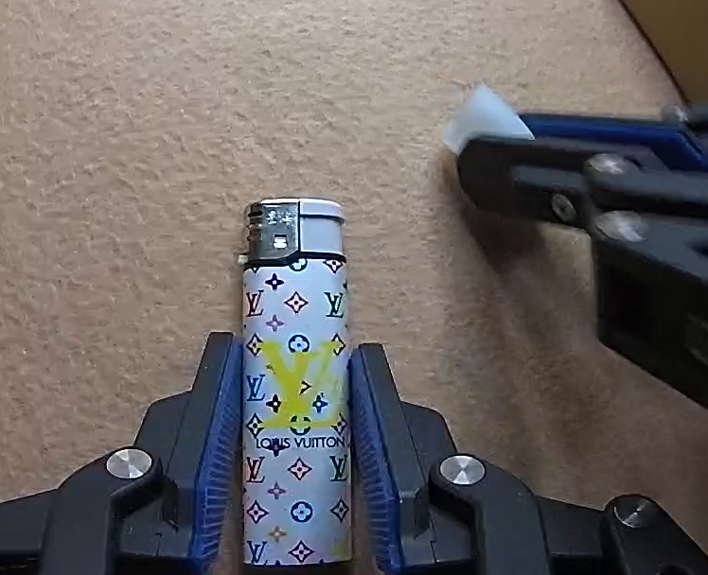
<question>depth from camera for the spot at pixel (681, 262)
Roughly is fine. Don't use digits.</question>
<answer>Three inches.</answer>
<question>Which has more distance from the camera: the white lighter located at (294, 391) or the cap located at (485, 116)?</question>
<answer>The cap.</answer>
<question>What's the depth of the spot at pixel (438, 392) in this frame? Roughly is fine. Don't use digits.</question>
<answer>Six inches.</answer>
